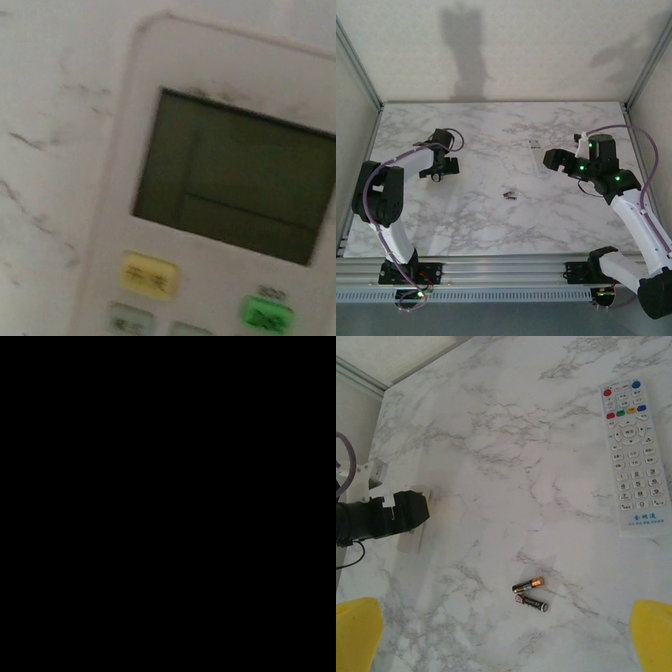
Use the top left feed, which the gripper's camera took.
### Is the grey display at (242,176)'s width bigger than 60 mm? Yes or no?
no

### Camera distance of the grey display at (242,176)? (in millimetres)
88 mm

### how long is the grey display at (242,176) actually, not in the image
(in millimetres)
37 mm

